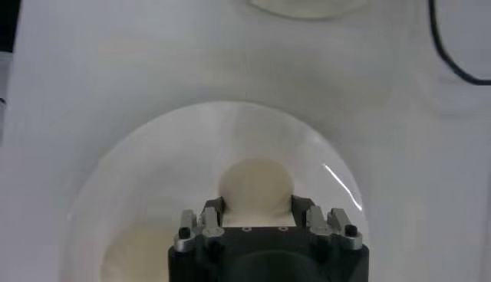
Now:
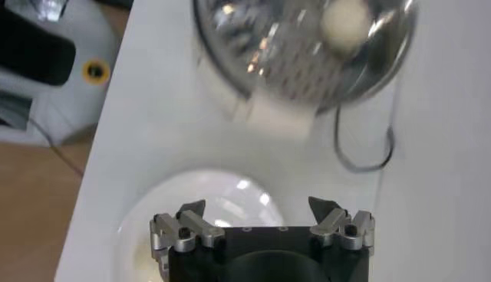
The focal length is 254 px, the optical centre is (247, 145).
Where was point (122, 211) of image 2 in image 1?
[81, 186]
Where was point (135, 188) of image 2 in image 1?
[99, 145]
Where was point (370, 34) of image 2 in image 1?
out of view
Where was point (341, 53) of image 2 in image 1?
out of view
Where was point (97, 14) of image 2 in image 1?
out of view
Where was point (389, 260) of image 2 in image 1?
out of view
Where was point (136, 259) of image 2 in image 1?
[113, 266]
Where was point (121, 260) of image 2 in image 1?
[86, 271]
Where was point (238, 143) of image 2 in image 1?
[265, 60]
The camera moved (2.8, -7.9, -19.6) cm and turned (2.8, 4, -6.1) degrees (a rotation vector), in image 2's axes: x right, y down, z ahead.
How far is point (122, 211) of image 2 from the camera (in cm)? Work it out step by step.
In image 1: (81, 186)
Lens distortion: small
With the camera's turn undone = (81, 186) rotated by (-2.8, -4, 6.1) degrees = (49, 181)
Disparity in x = 49 - 122 = -73 px
Pixels from centre = 49 - 247 = -198 px
Depth = (focal length × move right - pixels from centre × move ahead) / disparity = (254 × 2.8 - (-198) × (-19.6)) / (-73) = (711.2 - 3880.8) / (-73) = -3169.6 / (-73) = 43.4 cm
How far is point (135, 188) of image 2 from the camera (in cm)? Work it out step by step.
In image 1: (99, 145)
Lens distortion: small
With the camera's turn undone = (99, 145) rotated by (-2.8, -4, 6.1) degrees = (75, 140)
Disparity in x = 75 - 135 = -60 px
Pixels from centre = 75 - 247 = -172 px
Depth = (focal length × move right - pixels from centre × move ahead) / disparity = (254 × 2.8 - (-172) × (-19.6)) / (-60) = (711.2 - 3371.2) / (-60) = -2660 / (-60) = 44.3 cm
